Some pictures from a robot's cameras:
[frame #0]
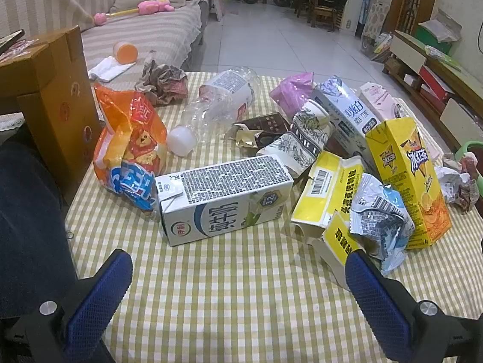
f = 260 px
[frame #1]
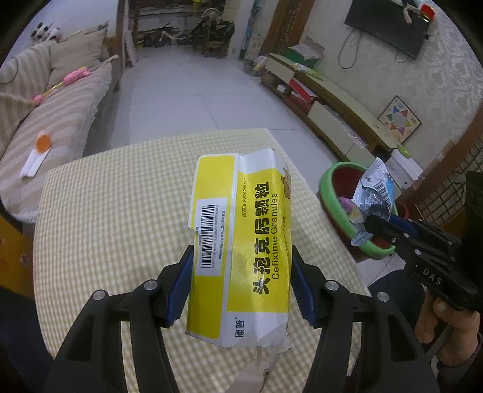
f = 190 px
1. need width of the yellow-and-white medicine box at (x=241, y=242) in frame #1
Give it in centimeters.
5.3cm.
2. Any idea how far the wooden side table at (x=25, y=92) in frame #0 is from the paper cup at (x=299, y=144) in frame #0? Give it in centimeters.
29.9cm.
